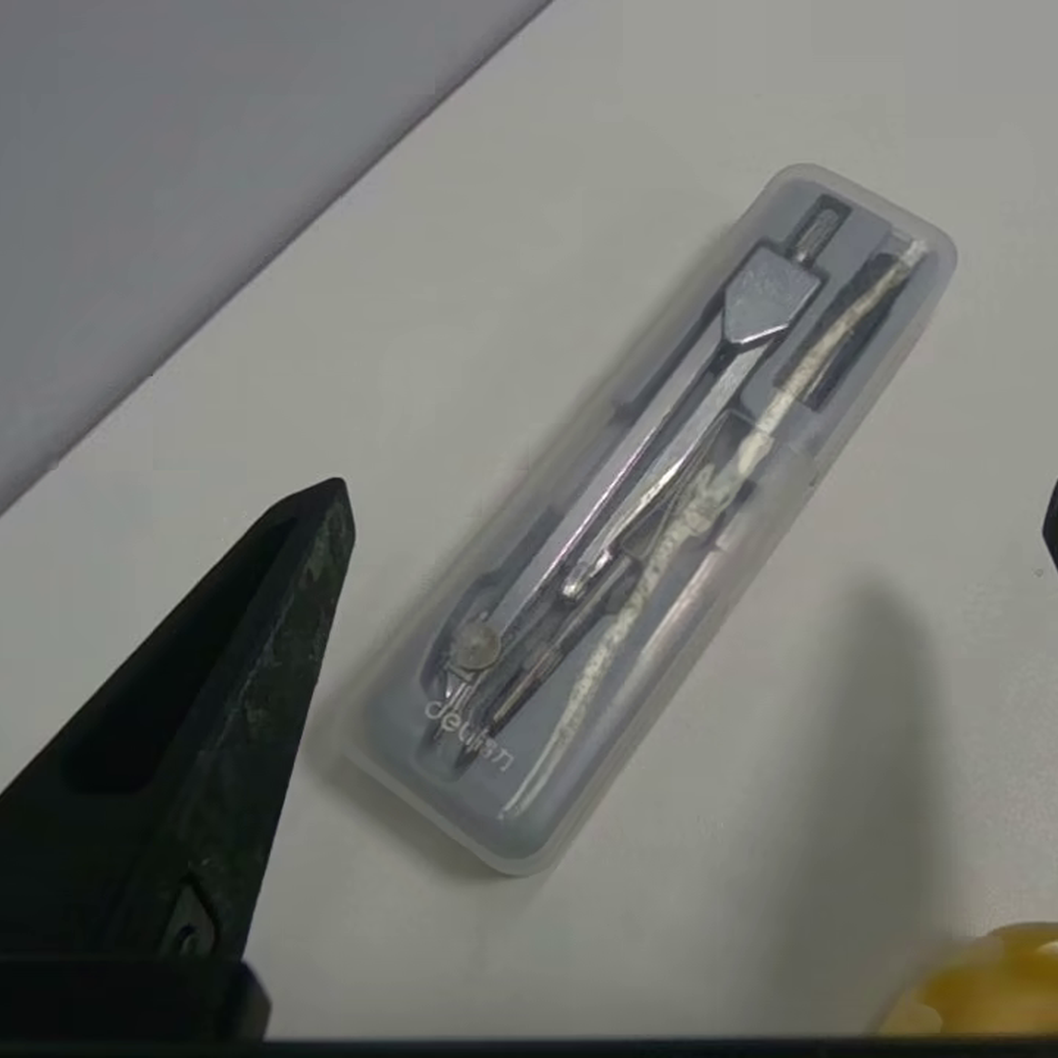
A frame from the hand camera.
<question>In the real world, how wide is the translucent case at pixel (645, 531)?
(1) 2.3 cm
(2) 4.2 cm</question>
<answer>2</answer>
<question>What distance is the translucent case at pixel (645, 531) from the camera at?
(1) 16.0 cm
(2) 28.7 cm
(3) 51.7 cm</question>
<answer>1</answer>
